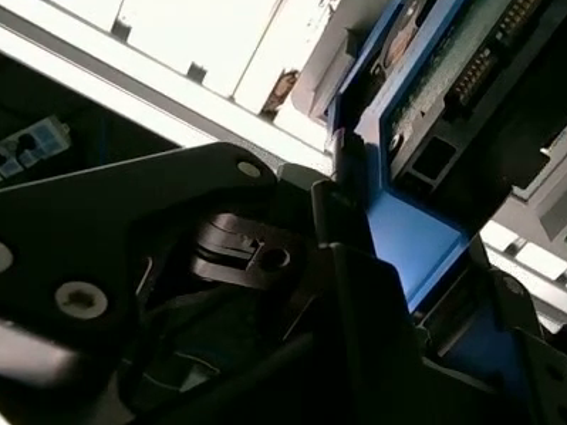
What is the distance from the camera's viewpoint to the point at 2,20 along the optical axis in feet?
0.933

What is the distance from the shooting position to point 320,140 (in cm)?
29.5

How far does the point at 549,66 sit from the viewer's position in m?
0.099

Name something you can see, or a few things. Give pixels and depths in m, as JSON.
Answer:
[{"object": "flat dark disk", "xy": [532, 19], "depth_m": 0.101}]

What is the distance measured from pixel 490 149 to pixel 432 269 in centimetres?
2.9

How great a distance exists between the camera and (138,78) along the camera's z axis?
29.1 cm

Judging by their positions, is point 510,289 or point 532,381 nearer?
point 532,381

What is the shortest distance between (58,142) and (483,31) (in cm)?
123.4

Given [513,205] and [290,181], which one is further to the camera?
[513,205]

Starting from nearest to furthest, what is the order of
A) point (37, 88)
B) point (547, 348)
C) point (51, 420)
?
point (51, 420), point (547, 348), point (37, 88)

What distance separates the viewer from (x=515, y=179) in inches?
4.33

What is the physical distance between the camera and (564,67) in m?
0.098

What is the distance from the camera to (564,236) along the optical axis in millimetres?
270

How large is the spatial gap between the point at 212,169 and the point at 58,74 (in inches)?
8.56

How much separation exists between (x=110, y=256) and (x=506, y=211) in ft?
0.838

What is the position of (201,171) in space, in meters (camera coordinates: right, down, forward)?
(-0.015, -0.007, 0.106)

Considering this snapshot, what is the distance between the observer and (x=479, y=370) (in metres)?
0.102

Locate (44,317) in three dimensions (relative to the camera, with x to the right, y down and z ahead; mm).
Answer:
(-27, 12, 66)
